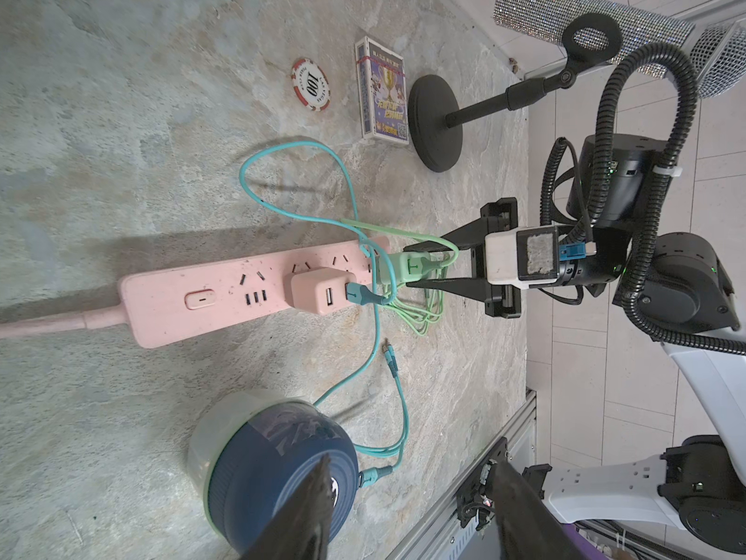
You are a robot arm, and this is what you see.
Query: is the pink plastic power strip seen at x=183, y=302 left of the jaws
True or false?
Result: true
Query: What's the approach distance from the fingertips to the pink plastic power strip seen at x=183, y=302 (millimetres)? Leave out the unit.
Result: 116
